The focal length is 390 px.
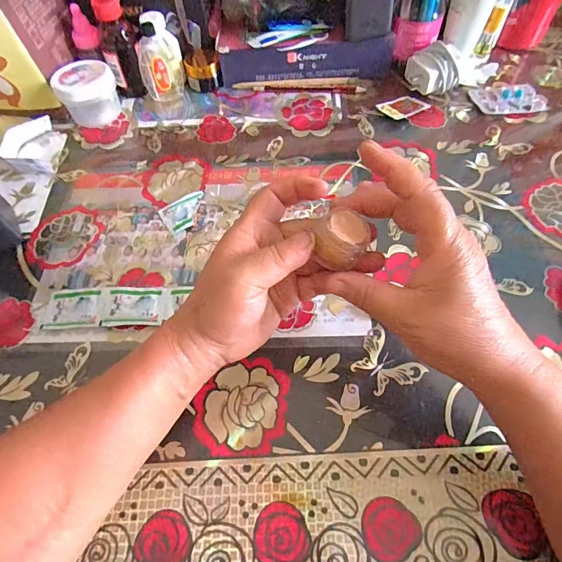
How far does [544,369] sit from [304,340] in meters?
0.166

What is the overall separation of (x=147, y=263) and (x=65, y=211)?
120mm

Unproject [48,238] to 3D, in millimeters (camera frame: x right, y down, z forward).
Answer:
(-234, -43, 395)

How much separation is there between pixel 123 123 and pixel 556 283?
0.493 m

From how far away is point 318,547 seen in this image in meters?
0.250

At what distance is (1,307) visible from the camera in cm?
35.4

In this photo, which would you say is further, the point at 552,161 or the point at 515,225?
the point at 552,161

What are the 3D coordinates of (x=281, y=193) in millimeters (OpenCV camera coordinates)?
(0, -57, 256)

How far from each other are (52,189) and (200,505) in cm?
35.8

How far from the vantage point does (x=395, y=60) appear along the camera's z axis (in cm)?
49.4

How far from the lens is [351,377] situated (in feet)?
1.010

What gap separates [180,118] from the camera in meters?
0.484

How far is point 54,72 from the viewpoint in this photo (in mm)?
441

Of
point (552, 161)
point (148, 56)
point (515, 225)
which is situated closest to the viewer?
point (515, 225)

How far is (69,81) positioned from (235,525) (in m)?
0.473

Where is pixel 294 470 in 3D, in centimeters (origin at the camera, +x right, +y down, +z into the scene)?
(0.9, 13.3, 27.6)

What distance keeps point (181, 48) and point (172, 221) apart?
24.8 cm

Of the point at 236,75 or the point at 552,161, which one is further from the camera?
the point at 236,75

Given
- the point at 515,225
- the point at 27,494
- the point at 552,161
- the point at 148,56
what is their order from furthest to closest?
the point at 148,56 → the point at 552,161 → the point at 515,225 → the point at 27,494

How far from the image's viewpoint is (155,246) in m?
0.382

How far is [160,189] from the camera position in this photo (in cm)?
42.1

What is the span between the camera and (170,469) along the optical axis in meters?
0.280

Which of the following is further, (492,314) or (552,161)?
(552,161)
